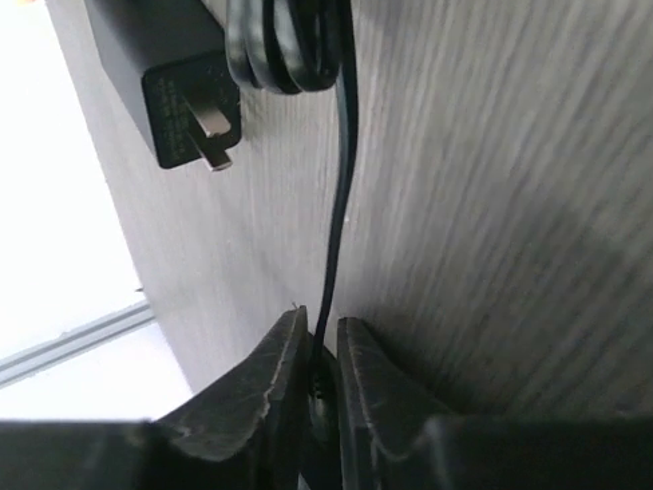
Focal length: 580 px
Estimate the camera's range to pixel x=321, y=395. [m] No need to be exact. ~0.16 m
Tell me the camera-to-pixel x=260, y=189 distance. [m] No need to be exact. ~0.18 m
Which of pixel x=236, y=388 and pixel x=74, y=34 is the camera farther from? pixel x=74, y=34
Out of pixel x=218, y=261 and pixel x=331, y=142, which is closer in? pixel x=331, y=142
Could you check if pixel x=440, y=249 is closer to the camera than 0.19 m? yes
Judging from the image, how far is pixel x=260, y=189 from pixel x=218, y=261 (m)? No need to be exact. ~0.11 m
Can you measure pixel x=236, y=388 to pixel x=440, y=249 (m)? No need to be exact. ~0.04 m
